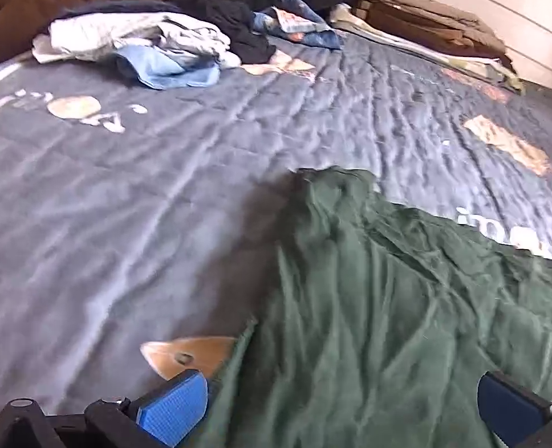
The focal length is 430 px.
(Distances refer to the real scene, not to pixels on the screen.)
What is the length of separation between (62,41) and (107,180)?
1.044ft

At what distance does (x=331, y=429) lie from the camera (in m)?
0.198

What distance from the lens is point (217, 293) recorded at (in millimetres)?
271

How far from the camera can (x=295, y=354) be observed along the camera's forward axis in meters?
0.221

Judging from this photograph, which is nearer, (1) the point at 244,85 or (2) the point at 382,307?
(2) the point at 382,307

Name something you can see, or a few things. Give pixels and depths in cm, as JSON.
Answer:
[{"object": "grey-blue bedspread", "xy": [74, 213], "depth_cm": 30.1}, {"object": "dark green garment", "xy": [388, 316], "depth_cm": 25.9}]

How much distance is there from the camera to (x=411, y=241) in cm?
35.8

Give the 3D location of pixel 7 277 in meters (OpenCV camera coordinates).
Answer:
(-0.177, 0.028, 0.237)

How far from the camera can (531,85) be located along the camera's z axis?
60.43 inches

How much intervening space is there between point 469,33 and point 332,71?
2.606ft

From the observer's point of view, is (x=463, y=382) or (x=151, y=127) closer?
(x=463, y=382)

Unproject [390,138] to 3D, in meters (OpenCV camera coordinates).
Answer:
(0.159, -0.123, 0.579)

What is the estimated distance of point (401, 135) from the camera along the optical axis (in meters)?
0.594

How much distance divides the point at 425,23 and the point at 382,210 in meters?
1.132

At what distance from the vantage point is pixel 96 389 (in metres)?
0.196

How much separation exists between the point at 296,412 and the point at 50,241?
0.204m

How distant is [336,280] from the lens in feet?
0.881

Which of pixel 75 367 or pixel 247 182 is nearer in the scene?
pixel 75 367
